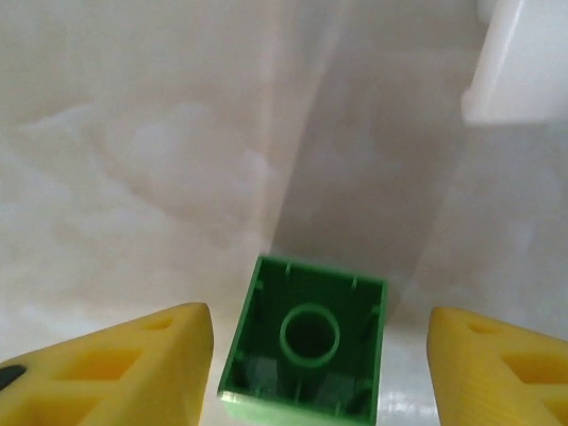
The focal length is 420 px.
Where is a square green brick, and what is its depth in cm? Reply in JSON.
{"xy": [303, 362], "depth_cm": 8.6}
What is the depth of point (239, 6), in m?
0.106
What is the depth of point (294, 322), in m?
0.093
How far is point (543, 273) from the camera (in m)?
0.106
